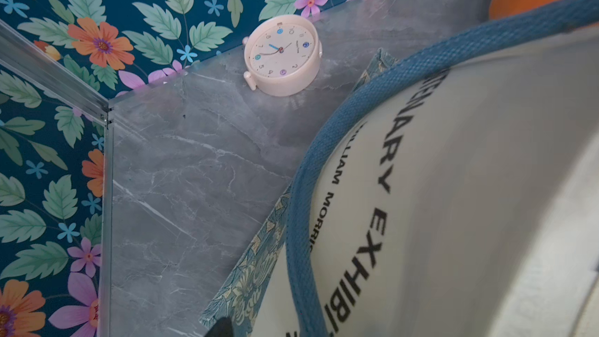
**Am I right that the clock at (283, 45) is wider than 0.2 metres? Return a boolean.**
false

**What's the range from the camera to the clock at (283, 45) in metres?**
0.387 metres

